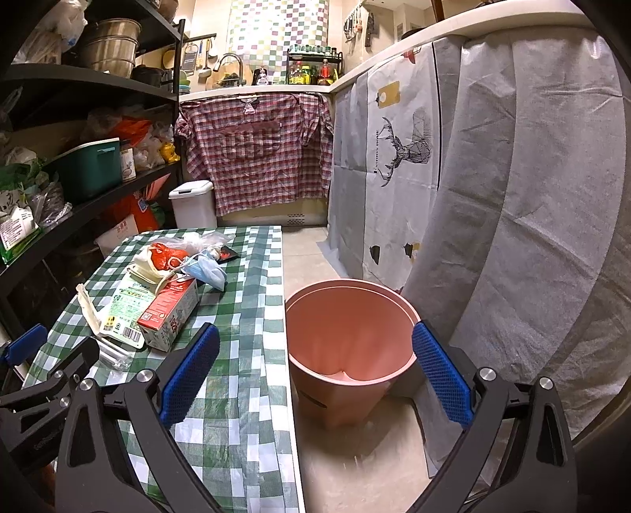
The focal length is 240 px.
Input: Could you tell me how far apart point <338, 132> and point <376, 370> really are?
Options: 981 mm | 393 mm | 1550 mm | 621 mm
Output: 981 mm
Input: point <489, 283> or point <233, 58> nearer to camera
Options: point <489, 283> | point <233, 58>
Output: point <489, 283>
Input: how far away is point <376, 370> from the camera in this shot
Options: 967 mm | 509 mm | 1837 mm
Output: 509 mm
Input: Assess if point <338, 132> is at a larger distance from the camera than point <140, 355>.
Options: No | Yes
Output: Yes
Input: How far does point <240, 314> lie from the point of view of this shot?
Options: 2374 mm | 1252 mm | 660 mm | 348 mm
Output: 348 mm
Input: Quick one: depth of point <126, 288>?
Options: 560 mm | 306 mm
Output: 306 mm
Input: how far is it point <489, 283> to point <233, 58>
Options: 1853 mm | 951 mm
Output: 1853 mm
